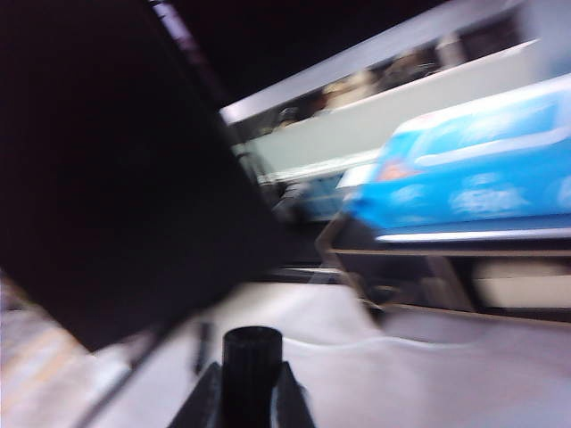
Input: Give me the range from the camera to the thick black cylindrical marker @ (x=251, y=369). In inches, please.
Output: It's roughly 3.5 inches from the lens.
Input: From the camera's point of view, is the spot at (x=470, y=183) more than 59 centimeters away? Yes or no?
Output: No
